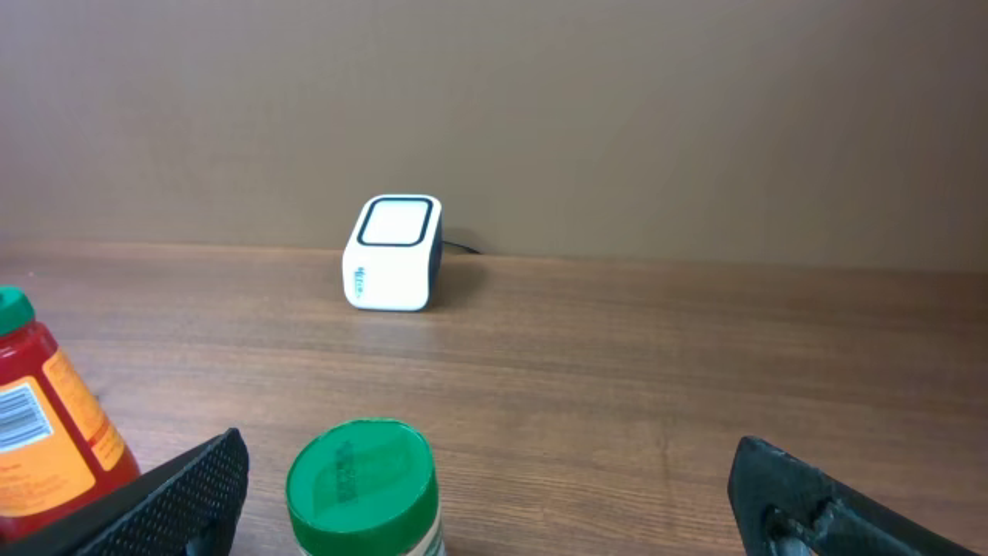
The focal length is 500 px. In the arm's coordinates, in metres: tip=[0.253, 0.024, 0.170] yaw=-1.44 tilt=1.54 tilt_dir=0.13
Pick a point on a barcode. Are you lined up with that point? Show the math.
Barcode: pixel (33, 425)
Spot straight below the gripper: below the image
Gap right in the image: about -0.219 m
Gap up in the image: about 0.112 m
Image right, in the arm's axes = (cos(yaw), sin(yaw)) = (cos(-1.44), sin(-1.44)) = (0.130, -0.991)
Image up, in the arm's axes = (-sin(yaw), cos(yaw)) = (0.991, 0.130)
Move = gap right * image right + gap up * image up = -0.219 * (0.130, -0.991) + 0.112 * (0.991, 0.130) = (0.083, 0.232) m
Target = tip + move = (0.253, 0.024) + (0.083, 0.232) = (0.336, 0.256) m
Length of the move = sqrt(0.083^2 + 0.232^2) = 0.246 m
Lined up (within 0.02 m)? 0.246 >= 0.02, so no
